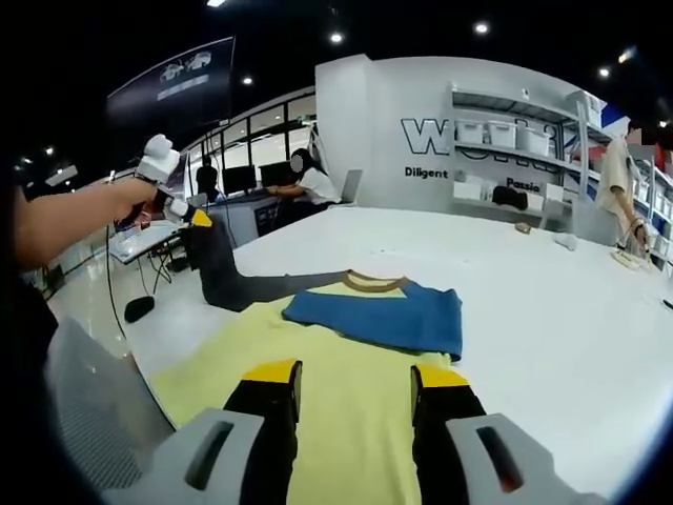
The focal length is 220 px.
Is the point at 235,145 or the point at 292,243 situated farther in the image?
the point at 235,145

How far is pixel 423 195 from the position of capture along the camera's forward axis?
2525mm

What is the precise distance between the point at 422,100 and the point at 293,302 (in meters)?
2.791

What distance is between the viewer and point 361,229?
2.645 feet

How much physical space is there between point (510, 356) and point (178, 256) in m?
4.129

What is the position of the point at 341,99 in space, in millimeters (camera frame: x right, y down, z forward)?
(-101, -2053, 2213)

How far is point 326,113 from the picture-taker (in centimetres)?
234.6

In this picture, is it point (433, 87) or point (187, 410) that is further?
point (433, 87)

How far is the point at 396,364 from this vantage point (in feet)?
0.834

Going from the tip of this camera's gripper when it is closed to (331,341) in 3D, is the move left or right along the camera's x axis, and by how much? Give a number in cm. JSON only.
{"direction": "left", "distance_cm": 3.6}

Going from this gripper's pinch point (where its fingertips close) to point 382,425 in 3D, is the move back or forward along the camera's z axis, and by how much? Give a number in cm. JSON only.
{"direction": "forward", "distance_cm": 5.2}

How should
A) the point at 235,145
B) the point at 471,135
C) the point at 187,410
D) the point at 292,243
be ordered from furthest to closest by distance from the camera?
the point at 235,145, the point at 471,135, the point at 292,243, the point at 187,410

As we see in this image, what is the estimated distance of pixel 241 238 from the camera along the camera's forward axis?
2.270 meters

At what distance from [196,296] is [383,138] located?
2.689 m

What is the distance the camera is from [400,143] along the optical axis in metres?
2.377

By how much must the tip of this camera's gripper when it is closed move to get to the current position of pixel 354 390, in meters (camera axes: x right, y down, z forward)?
(-0.005, 0.089, 0.096)

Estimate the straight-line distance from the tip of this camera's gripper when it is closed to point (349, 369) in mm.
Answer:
147

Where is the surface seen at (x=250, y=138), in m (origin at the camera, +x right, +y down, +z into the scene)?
(-2.043, -2.612, 3.746)

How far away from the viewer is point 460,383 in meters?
0.078

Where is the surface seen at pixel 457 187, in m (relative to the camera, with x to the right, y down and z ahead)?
(1.012, -0.713, 1.812)

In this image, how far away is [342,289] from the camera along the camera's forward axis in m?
0.422

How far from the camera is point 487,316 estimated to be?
0.319m

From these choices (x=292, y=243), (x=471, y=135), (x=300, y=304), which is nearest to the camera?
(x=300, y=304)

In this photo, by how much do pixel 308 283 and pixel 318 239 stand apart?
0.307 metres

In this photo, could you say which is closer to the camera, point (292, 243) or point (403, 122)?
point (292, 243)

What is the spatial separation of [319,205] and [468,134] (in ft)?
5.491

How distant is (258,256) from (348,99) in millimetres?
2554
